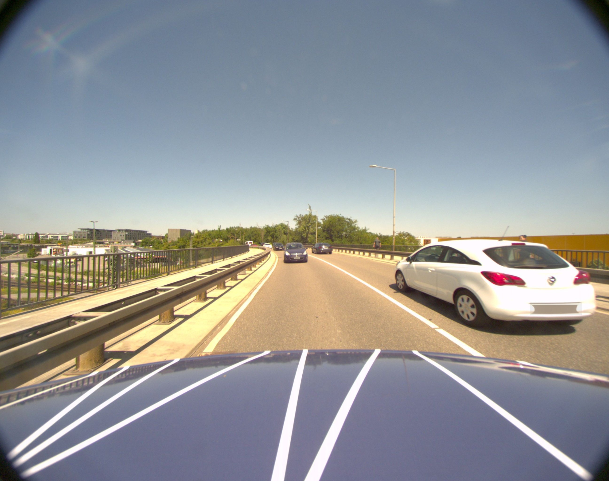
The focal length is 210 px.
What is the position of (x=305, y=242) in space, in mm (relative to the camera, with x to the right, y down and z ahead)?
(-37, -193, 57719)

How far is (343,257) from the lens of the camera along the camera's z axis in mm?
20950

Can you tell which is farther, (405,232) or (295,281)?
(405,232)

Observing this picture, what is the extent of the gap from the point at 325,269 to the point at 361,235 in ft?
129

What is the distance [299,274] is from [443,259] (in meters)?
7.01

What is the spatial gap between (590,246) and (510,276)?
359ft

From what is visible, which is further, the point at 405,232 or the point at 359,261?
the point at 405,232

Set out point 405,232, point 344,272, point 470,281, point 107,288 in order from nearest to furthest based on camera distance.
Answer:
point 470,281 → point 107,288 → point 344,272 → point 405,232

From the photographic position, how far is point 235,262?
600 inches

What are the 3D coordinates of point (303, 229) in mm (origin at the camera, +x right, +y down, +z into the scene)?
(-459, -3473, 55962)

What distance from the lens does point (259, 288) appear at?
7418mm

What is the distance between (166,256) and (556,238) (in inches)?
4691

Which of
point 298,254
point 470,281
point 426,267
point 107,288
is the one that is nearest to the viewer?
point 470,281

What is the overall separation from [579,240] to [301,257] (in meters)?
107

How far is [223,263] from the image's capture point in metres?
14.5

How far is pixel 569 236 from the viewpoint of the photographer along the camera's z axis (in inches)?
2905

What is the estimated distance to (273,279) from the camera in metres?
9.39

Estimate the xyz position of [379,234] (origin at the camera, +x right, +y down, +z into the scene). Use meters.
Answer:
(20.13, -2.37, 58.01)

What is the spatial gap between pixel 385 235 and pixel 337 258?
42.4 metres

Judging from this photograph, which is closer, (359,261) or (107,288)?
(107,288)

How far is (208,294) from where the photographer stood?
4.73m

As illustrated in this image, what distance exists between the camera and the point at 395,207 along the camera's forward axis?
68.1 feet

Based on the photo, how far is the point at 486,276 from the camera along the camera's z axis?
365cm
